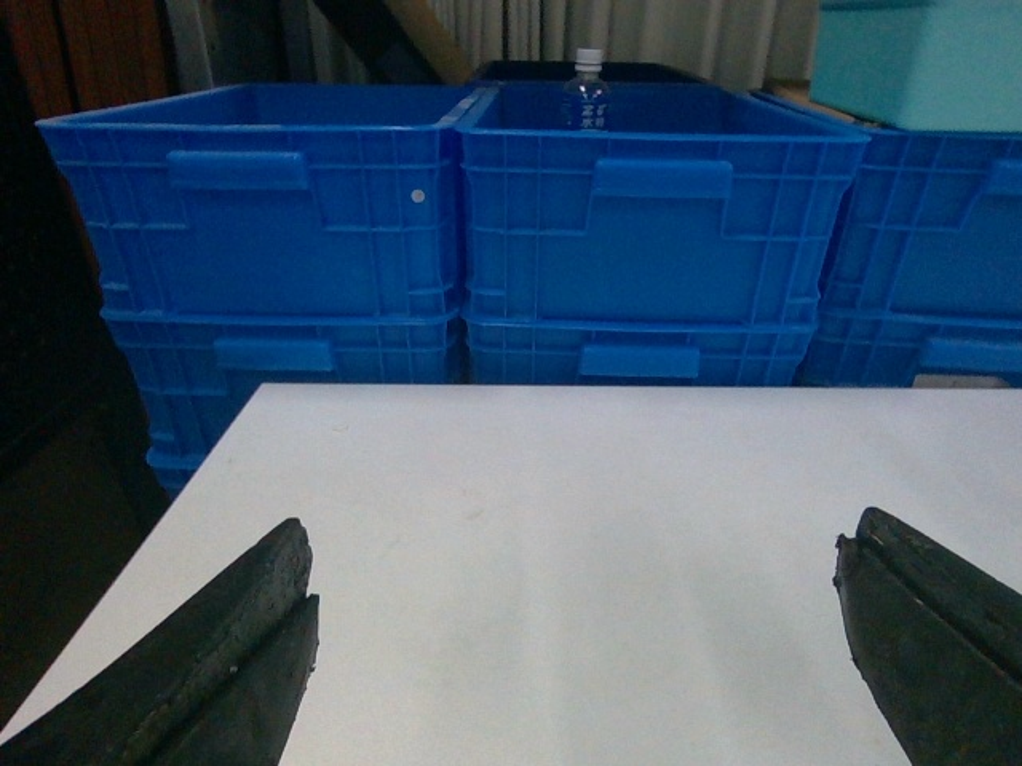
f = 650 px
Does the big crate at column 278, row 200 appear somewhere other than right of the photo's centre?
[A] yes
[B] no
A
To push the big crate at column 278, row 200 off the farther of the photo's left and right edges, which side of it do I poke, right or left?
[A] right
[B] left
B
